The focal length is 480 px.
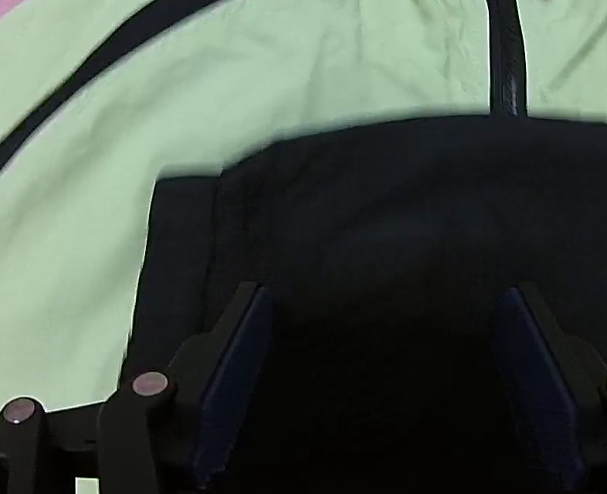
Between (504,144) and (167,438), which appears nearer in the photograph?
(167,438)

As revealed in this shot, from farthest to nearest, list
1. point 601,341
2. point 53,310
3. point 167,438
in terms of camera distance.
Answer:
point 53,310 > point 601,341 > point 167,438

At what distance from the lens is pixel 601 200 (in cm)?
13.5

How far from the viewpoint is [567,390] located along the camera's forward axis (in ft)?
0.240

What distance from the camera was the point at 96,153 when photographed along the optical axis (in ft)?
0.522

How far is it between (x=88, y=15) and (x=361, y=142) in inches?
5.45

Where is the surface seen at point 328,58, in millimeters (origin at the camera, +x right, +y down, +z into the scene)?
(8, -66, 159)

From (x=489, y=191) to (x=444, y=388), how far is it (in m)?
0.063

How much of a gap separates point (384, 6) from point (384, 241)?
3.58 inches

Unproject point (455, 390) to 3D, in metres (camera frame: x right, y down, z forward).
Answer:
(0.042, 0.043, 0.128)

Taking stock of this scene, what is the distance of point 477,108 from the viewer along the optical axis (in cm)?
15.1

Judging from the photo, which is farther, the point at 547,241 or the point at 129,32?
the point at 129,32

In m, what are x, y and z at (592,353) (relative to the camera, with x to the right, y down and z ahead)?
(0.056, 0.024, 0.081)

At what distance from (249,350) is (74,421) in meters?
0.044

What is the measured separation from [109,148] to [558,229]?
6.14 inches

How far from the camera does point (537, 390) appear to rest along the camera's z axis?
0.085 m

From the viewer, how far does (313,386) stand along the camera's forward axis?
0.440 feet

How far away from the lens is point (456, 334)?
0.434 ft

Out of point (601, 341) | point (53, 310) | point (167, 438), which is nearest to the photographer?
point (167, 438)

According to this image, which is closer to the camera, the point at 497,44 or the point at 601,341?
the point at 601,341

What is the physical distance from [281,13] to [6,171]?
12.7 cm

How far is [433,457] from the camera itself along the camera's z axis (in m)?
0.126

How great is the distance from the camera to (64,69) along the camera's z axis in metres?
0.172
